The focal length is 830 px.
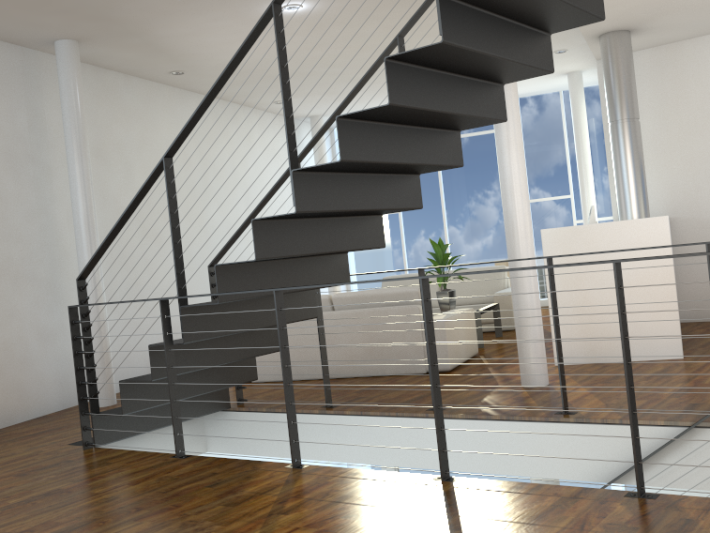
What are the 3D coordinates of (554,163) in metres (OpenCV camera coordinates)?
(2.27, -1.17, 9.38)

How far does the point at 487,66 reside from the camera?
3256 millimetres

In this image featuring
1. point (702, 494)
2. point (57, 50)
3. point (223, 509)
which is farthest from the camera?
point (57, 50)

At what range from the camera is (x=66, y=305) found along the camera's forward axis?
5682mm

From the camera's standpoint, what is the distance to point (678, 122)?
21.1ft

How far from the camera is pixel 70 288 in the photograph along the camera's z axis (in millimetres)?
5740

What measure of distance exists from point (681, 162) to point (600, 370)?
2.49m

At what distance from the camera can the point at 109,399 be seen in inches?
217

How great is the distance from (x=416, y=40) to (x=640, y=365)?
3060mm

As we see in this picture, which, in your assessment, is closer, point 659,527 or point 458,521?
point 659,527

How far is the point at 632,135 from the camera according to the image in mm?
5839

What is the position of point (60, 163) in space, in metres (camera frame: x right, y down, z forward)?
(-2.02, -0.70, 5.76)

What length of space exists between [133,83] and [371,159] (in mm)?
3948

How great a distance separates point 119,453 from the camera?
3.94 m

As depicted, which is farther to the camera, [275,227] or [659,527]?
[275,227]

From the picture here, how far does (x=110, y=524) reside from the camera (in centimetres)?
282

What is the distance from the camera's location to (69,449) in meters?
4.17

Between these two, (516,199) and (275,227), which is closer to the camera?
(275,227)

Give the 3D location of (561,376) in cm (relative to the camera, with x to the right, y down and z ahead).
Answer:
(92, 49, 369)

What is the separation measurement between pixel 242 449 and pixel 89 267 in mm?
1436

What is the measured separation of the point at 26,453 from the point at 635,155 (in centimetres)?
433

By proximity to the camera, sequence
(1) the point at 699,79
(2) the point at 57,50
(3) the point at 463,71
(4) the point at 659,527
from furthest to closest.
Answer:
(1) the point at 699,79, (2) the point at 57,50, (3) the point at 463,71, (4) the point at 659,527

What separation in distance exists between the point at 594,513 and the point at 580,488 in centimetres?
25
